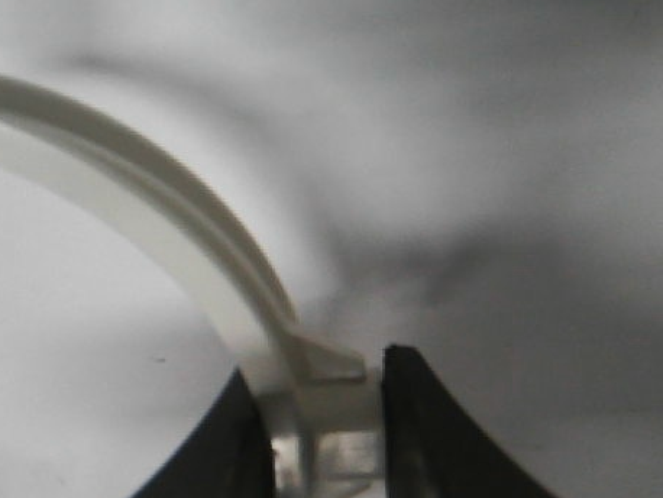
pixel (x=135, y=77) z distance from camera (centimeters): 13.7
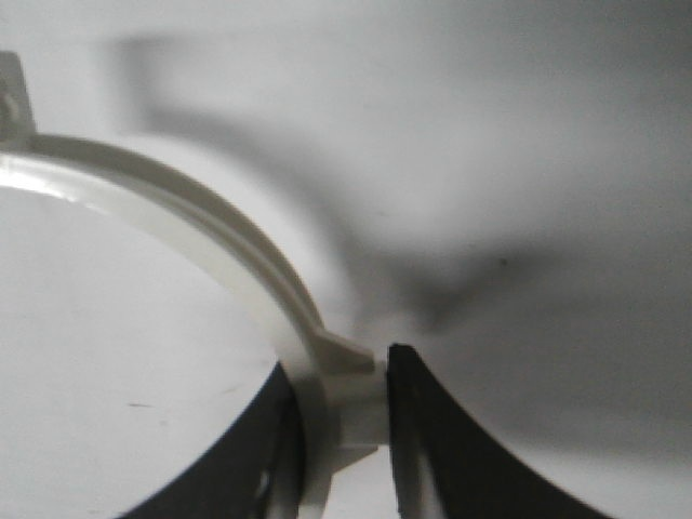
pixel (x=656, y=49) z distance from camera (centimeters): 10.3
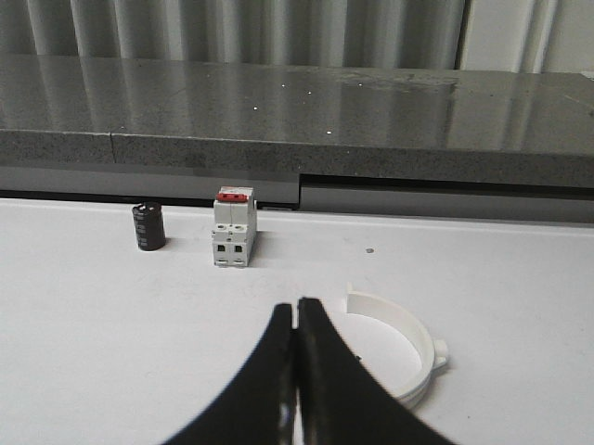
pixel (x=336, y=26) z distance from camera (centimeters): 101.1
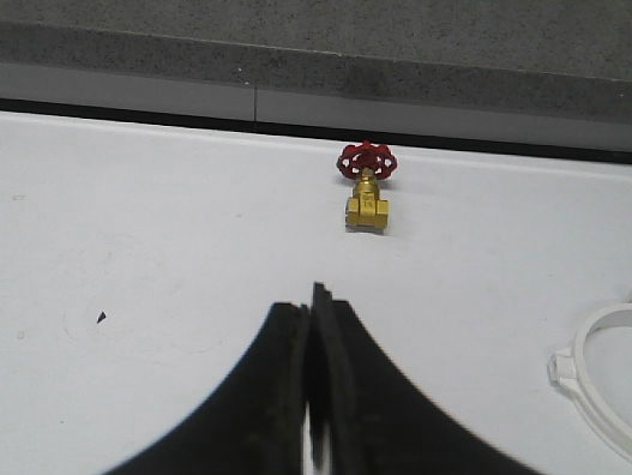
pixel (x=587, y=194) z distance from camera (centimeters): 54.3
